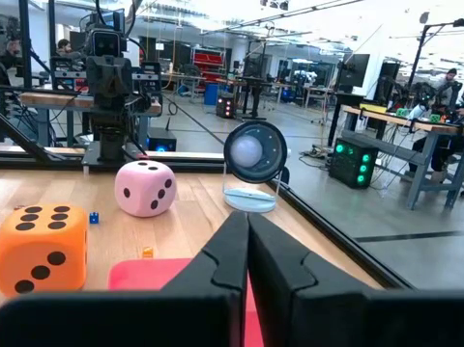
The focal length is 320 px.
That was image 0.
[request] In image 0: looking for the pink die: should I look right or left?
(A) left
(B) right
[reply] A
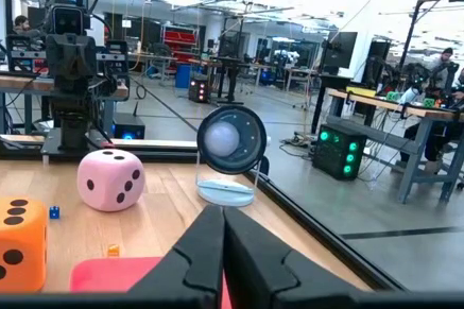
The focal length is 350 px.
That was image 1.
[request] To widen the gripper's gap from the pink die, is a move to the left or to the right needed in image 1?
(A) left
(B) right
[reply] B
